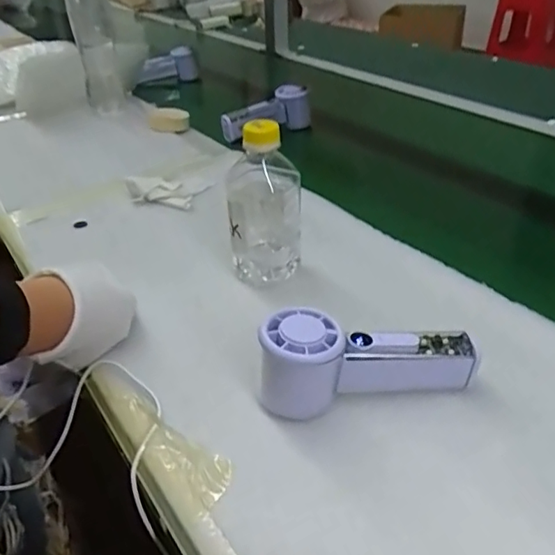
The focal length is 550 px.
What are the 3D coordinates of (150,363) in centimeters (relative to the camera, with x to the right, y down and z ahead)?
(-18.1, 12.3, 78.1)

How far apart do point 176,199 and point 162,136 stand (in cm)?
30.2

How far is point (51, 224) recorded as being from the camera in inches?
24.50

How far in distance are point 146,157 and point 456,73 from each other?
794mm

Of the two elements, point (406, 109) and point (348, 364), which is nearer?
point (348, 364)

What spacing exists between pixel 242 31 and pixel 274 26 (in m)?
0.335

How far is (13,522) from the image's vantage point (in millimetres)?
576

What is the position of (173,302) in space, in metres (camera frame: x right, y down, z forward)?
(-0.141, 0.034, 0.740)

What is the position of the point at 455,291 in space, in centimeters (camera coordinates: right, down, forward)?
(17.0, 1.4, 52.3)

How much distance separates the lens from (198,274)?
0.718 m

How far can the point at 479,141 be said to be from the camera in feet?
4.881

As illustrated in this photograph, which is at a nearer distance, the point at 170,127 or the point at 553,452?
the point at 553,452

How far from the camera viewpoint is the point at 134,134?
3.386 ft

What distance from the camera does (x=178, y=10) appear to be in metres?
1.820

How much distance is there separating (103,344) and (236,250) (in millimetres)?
154

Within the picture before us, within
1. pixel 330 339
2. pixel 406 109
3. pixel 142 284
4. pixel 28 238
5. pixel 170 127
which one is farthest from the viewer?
pixel 406 109

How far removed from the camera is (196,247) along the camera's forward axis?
68.7 centimetres

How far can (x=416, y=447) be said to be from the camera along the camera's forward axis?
39.4cm

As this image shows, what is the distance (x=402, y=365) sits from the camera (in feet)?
1.244

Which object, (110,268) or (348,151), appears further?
(348,151)

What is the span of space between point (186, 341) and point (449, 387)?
45.3 centimetres

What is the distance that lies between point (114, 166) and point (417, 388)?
2.896 ft

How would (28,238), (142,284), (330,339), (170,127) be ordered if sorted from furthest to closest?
(170,127)
(142,284)
(28,238)
(330,339)
